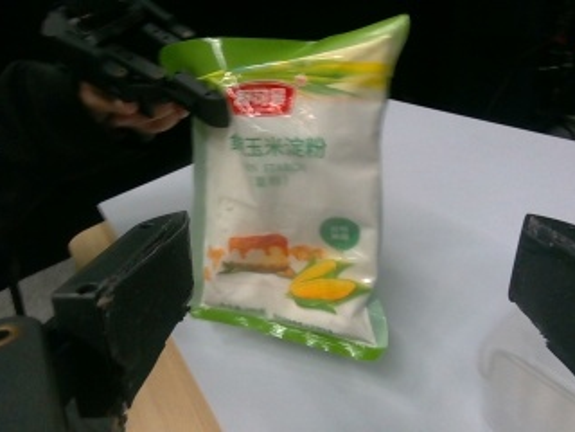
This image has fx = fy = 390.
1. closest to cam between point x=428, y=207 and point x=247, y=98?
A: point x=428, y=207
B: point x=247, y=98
B
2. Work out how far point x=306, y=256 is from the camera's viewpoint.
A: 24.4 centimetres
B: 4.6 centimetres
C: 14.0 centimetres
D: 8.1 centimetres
A
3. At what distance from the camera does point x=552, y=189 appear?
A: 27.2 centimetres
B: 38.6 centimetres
B
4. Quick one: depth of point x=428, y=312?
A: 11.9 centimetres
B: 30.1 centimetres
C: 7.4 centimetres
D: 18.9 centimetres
B
